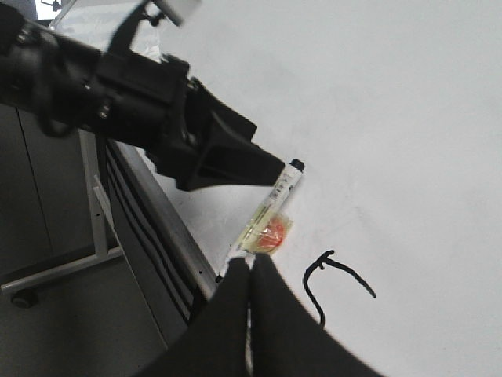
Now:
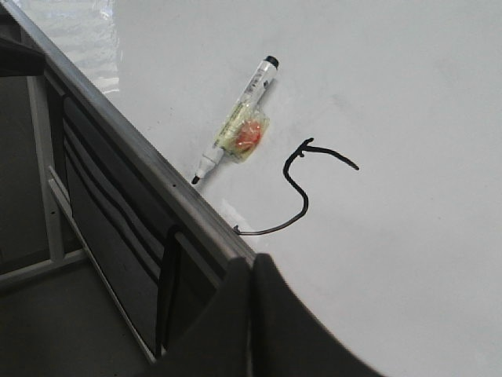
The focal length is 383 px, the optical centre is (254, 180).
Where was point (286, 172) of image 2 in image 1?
[306, 282]
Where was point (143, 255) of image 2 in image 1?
[175, 294]
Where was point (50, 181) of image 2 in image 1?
[95, 188]
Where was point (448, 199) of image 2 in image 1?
[460, 353]
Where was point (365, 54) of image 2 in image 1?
[392, 167]
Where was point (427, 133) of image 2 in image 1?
[446, 275]
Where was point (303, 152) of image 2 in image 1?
[323, 264]
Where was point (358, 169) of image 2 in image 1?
[375, 296]
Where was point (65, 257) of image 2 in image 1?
[109, 252]
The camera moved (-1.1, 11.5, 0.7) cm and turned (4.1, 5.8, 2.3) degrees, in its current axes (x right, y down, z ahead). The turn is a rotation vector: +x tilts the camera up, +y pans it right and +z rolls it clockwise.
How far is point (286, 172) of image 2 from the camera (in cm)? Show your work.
In image 1: (306, 282)
Lens distortion: small
Without the rotation = (306, 282) rotated by (-4.1, -5.8, -2.3) degrees = (272, 309)
Parallax in y = 309 − 172 = 137 px
Pixels from centre = 309 − 180 = 129 px
Depth = (focal length × move down − pixels from centre × move ahead) / parallax = (383 × 11.5 − 129 × 0.7) / 137 = (4404.5 − 90.3) / 137 = 4314.2 / 137 = 31.5 cm
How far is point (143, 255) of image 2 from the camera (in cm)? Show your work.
In image 1: (175, 294)
Lens distortion: small
Without the rotation = (175, 294) rotated by (-4.1, -5.8, -2.3) degrees = (137, 332)
Parallax in y = 332 − 255 = 77 px
Pixels from centre = 332 − 180 = 152 px
Depth = (focal length × move down − pixels from centre × move ahead) / parallax = (383 × 11.5 − 152 × 0.7) / 77 = (4404.5 − 106.4) / 77 = 4298.1 / 77 = 55.8 cm
